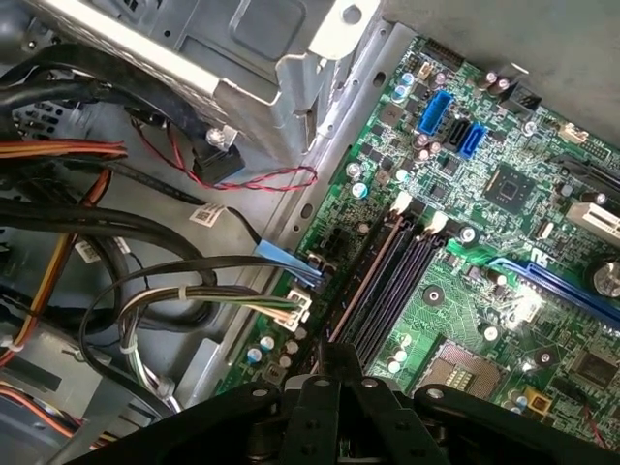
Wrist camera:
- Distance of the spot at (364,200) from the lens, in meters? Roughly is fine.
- about 0.21 meters
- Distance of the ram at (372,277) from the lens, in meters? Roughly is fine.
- about 0.21 meters
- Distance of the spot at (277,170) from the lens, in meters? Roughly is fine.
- about 0.22 meters
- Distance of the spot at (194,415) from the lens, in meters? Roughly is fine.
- about 0.09 meters
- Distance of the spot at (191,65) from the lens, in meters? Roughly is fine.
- about 0.08 meters
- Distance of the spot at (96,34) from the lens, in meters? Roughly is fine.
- about 0.08 meters
